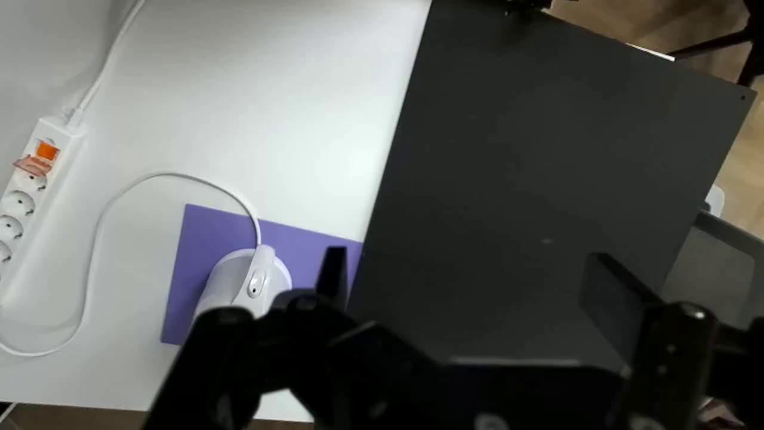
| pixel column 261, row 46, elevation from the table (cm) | 0.0 |
